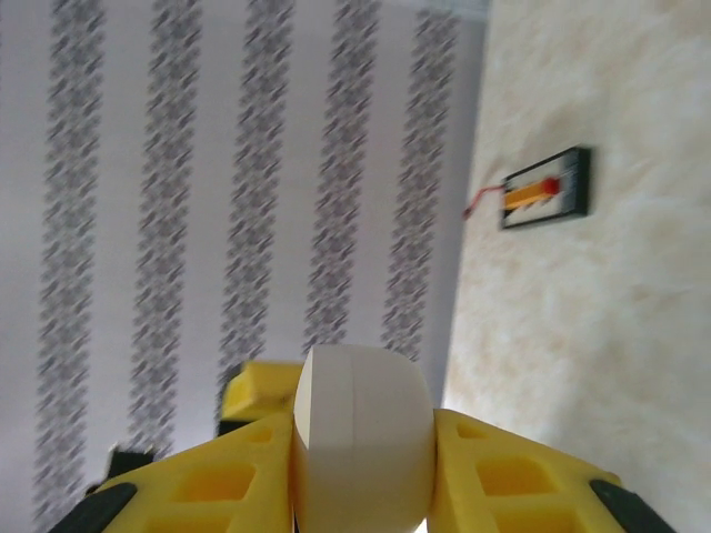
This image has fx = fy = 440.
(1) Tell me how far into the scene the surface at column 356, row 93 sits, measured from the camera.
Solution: 71.1 centimeters
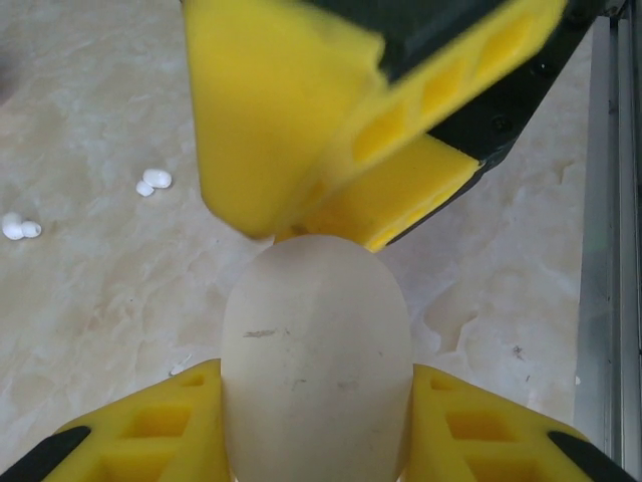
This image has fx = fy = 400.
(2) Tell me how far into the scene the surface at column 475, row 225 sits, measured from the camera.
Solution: 27.3 centimeters
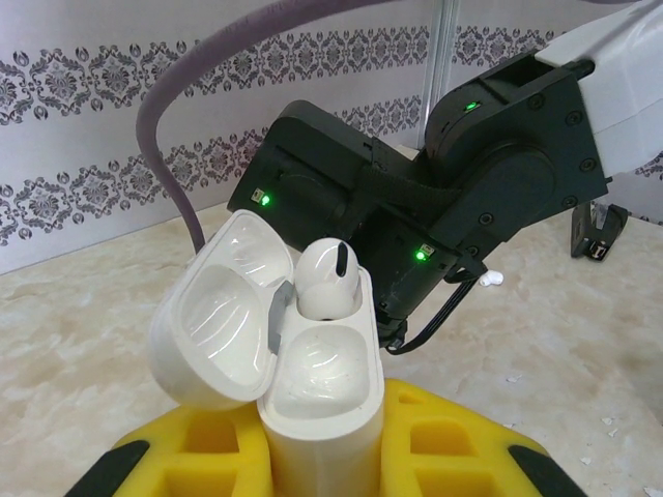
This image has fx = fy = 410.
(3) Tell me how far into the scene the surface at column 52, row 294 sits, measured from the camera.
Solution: 45.8 centimeters
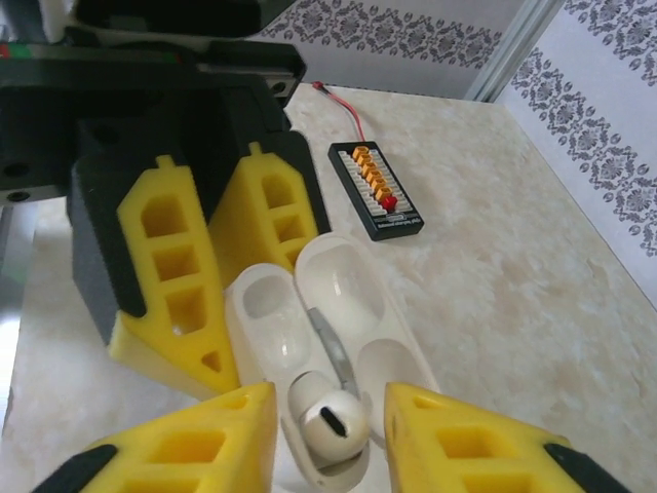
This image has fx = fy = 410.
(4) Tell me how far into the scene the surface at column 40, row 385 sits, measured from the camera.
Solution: 28.8 centimeters
